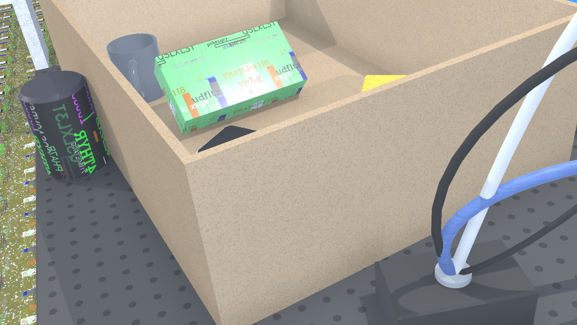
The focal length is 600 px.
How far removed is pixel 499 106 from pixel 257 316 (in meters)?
0.26

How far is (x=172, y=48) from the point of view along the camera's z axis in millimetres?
991

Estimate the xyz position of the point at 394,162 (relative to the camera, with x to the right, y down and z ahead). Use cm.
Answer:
(8.7, 0.0, 49.5)

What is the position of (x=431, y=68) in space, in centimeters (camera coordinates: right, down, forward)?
(11.3, -7.4, 47.4)

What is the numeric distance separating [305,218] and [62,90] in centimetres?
33.5

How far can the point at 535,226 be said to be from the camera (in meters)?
0.56

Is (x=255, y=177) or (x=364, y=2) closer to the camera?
(x=255, y=177)

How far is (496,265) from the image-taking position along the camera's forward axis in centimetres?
47.4

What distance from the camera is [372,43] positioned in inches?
33.91

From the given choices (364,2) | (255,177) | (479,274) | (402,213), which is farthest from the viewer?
(364,2)

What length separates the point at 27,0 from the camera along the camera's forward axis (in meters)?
2.58

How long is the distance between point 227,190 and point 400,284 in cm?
15.7

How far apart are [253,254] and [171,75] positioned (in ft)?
1.15

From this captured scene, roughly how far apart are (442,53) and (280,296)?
1.283 feet

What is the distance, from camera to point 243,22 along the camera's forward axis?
1.04 metres

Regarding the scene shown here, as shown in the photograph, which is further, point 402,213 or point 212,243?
point 402,213

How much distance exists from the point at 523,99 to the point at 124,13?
0.63 meters

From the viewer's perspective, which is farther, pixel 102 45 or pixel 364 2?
pixel 102 45

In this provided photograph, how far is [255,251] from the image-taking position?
0.46 meters

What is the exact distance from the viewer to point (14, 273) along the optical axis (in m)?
1.58

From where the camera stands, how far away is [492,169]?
0.43m

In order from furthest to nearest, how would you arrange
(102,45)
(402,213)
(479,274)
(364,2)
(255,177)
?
(102,45)
(364,2)
(402,213)
(479,274)
(255,177)

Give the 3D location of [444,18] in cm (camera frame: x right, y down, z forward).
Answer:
(18.4, -17.0, 71.0)
